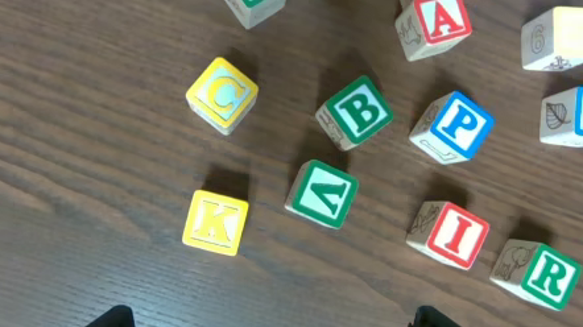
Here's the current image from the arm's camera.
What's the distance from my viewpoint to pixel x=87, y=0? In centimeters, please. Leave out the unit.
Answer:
25.9
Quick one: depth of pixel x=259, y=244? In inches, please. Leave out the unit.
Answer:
10.2
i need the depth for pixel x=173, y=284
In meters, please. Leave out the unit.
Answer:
0.250
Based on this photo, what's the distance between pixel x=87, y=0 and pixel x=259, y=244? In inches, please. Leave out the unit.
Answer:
7.2
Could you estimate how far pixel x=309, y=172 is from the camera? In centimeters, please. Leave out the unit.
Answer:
23.7
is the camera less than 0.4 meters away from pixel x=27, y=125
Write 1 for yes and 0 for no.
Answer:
1
